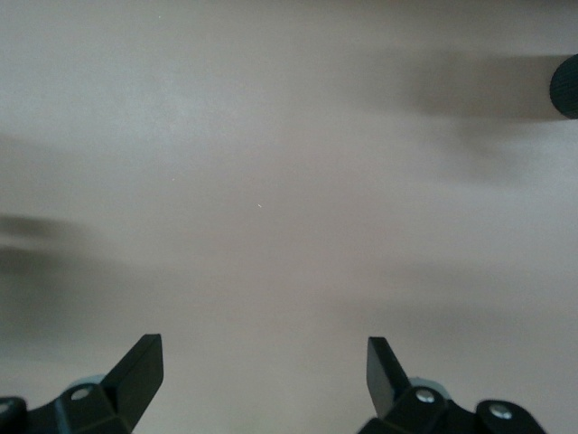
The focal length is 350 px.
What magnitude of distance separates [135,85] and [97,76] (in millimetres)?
64

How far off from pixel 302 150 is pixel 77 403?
1.624 ft

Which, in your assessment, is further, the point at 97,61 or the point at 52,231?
the point at 52,231

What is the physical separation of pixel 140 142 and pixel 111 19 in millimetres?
193

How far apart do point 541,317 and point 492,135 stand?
0.32 m

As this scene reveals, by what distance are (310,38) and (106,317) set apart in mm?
585

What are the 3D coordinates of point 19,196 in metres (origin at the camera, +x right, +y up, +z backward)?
(-0.465, 0.037, -0.592)

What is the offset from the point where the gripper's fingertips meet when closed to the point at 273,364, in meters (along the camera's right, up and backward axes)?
(-0.021, -0.199, -0.453)

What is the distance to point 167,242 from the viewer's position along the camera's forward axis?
59.3cm

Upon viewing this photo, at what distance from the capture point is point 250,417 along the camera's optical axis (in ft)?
2.08

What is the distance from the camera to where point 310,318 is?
1.975ft

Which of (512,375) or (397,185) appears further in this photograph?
(512,375)

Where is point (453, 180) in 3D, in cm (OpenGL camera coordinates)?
(26.1, 6.1, -55.8)

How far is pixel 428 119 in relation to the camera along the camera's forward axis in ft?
1.79

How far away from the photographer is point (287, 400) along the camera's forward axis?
24.65 inches

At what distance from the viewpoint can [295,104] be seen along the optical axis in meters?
0.55

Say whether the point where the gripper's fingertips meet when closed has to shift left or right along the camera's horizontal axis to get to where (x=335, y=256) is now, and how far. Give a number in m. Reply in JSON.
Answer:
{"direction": "right", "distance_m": 0.084}

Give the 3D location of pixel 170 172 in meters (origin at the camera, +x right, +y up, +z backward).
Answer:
(-0.200, 0.076, -0.575)

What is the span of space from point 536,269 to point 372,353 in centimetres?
57.3

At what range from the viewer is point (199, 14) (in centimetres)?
53.8

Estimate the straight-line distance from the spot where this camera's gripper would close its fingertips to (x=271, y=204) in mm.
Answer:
421

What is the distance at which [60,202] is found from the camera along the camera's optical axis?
591 millimetres

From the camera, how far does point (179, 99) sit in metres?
0.56

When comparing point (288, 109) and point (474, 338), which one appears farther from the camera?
point (474, 338)

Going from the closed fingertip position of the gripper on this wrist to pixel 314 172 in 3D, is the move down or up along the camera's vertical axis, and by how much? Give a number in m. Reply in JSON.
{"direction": "up", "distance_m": 0.134}
